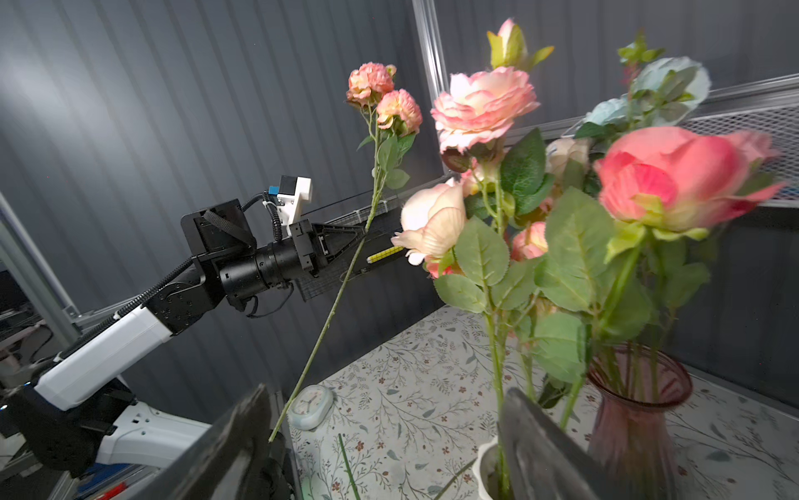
The vase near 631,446 should sit in the middle of the final image. Trimming is not allowed, only adding canvas: which side, left or right? -> right
If the pink rose near 487,99 were shoved straight toward the vase, which way would it slide in the camera's view, right or left? -> right
If a radar at the camera scanned the scene, which of the pink rose near 487,99 or the vase would give the longer echo delay? -> the vase
